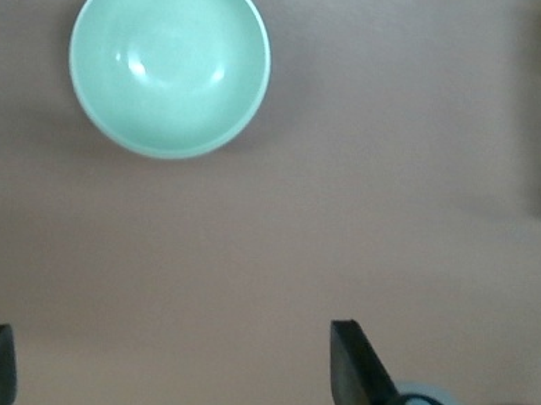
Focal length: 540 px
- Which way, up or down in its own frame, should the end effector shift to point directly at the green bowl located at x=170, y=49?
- up
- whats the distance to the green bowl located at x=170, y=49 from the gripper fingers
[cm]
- 26.4 cm
